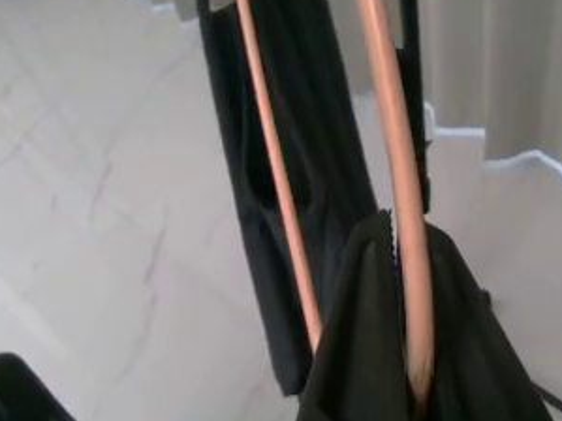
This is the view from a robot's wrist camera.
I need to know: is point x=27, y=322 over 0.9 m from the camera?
yes
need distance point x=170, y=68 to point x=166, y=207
0.72 m
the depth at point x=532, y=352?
1.22 m
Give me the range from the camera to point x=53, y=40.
2.62 m
